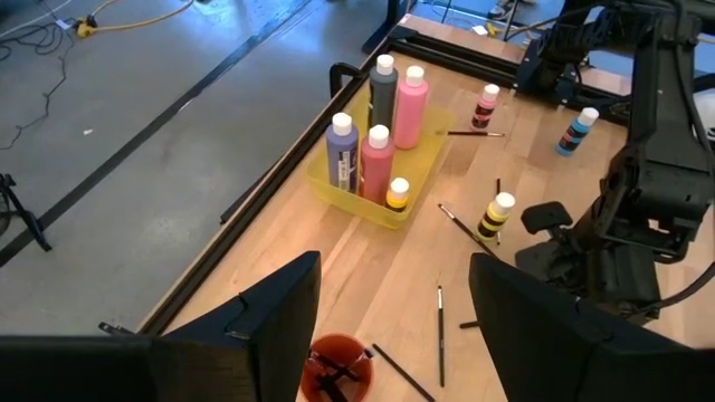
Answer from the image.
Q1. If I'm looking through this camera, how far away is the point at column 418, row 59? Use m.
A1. 0.87m

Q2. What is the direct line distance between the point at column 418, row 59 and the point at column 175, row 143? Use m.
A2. 1.44m

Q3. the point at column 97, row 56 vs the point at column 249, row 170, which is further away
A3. the point at column 97, row 56

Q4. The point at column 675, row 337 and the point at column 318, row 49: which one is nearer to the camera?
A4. the point at column 675, row 337

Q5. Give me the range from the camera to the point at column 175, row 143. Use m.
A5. 1.82m

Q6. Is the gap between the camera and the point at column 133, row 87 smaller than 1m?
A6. nope

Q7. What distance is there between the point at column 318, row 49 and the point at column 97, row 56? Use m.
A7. 1.35m

